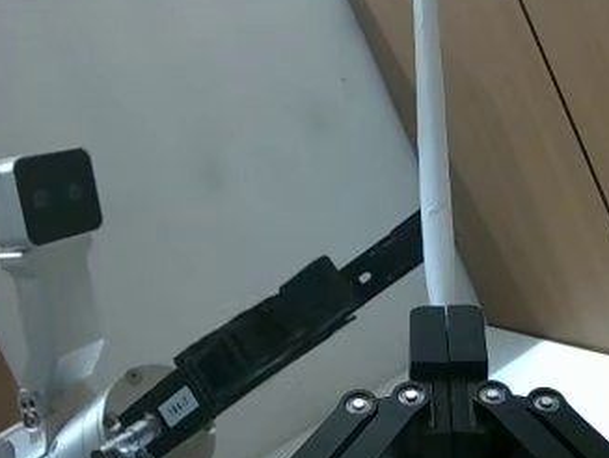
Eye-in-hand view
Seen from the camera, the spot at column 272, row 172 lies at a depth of 89.2 centimeters.
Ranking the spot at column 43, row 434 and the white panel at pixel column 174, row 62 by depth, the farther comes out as the white panel at pixel column 174, row 62.
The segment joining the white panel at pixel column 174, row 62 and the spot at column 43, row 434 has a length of 56.0 centimeters.
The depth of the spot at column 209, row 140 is 86.8 centimeters.
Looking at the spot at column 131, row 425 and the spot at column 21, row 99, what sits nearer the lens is the spot at column 131, row 425.
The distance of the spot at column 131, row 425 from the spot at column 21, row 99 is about 57.9 centimeters.
